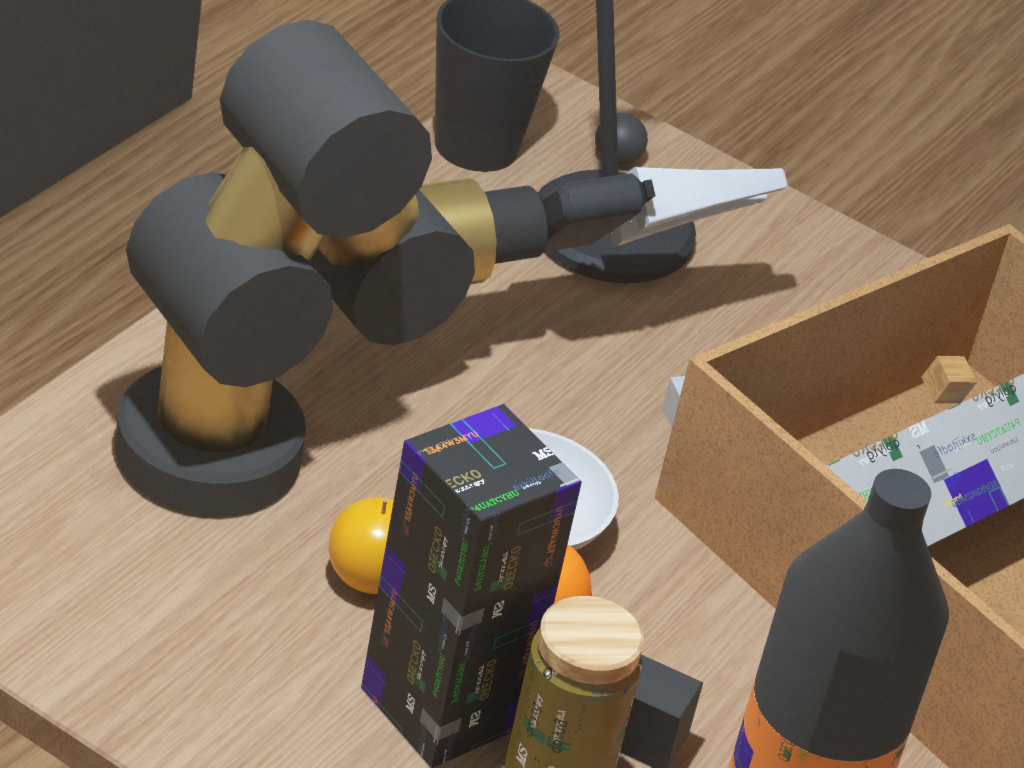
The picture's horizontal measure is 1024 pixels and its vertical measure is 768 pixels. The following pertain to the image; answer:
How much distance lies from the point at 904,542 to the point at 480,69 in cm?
71.9

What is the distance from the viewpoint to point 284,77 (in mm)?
1728

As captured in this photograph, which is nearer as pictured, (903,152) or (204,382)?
(204,382)

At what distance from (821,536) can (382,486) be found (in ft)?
0.950

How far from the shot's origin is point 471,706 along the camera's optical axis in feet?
5.565

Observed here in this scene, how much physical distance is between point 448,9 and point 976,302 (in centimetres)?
44.1

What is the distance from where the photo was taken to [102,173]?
3.456 m

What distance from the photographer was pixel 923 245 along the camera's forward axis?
360.2 cm

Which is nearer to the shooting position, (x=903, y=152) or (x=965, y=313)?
(x=965, y=313)

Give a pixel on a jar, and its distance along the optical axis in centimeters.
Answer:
[577,687], 163.2 centimeters

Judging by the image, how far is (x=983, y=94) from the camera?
388.5 cm

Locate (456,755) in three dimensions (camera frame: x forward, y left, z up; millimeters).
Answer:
(1720, 33, -218)

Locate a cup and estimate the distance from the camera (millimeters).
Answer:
(489, 78), 2106 millimeters

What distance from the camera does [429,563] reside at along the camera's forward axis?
5.391ft

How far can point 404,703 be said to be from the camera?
5.625 ft

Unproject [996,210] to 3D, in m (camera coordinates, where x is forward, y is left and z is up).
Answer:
(3.684, -0.609, 0.218)

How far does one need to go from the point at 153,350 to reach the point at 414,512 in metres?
0.381

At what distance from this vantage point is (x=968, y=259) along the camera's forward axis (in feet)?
6.535

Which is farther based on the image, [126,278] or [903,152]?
[903,152]
